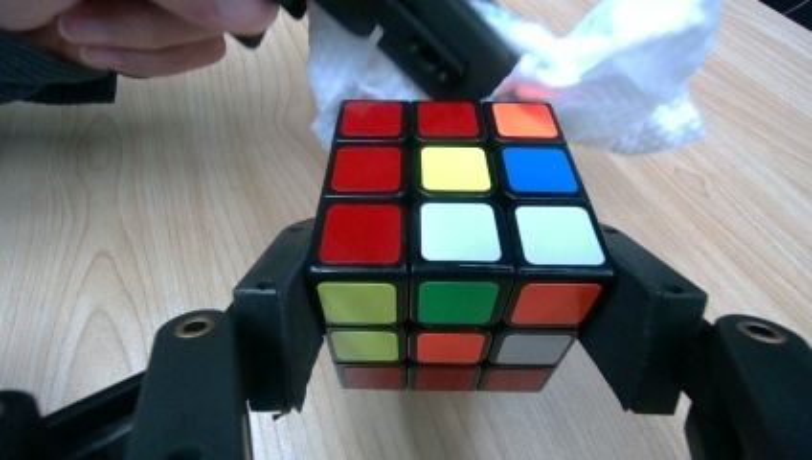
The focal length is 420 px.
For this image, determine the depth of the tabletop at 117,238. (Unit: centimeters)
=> The camera is 18.5 cm from the tabletop at 117,238.
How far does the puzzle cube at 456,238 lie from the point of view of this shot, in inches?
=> Maybe 2.7 in.
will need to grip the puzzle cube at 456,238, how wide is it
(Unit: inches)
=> That'd be about 1.9 in.
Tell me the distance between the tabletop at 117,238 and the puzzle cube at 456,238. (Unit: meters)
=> Straight line: 0.179 m.
